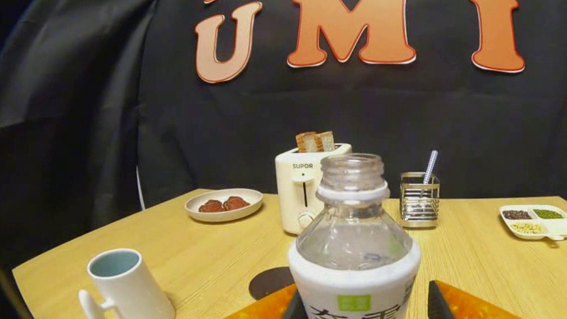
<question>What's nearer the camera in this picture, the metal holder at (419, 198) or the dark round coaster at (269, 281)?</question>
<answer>Pretty sure it's the dark round coaster.</answer>
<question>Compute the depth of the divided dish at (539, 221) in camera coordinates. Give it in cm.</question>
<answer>Maybe 30.5 centimeters.</answer>
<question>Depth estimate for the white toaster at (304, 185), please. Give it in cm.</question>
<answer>The white toaster at (304, 185) sits about 41.3 centimeters away.</answer>
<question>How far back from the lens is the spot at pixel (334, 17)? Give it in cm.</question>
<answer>Somewhere near 62.7 centimeters.</answer>
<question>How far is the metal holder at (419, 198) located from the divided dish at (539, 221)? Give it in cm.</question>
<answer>About 24.0 centimeters.</answer>
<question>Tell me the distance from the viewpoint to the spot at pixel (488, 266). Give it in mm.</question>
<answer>It's 249 millimeters away.</answer>
